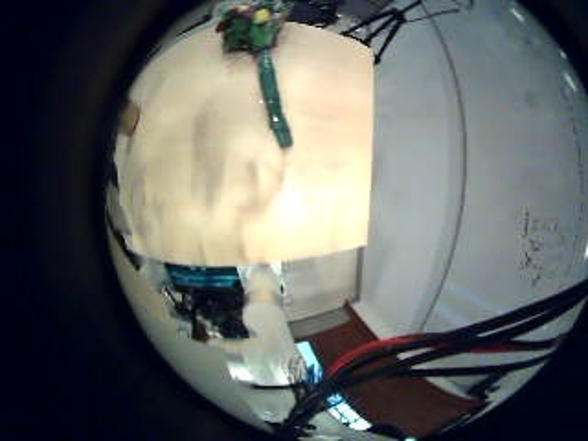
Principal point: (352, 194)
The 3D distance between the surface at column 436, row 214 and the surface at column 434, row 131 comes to 47 centimeters.
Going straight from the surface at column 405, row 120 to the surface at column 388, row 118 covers 16 centimeters.
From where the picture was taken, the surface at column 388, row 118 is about 94 centimeters away.
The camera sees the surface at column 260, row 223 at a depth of 30 centimeters.
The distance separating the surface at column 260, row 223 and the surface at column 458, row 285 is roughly 97 centimeters.
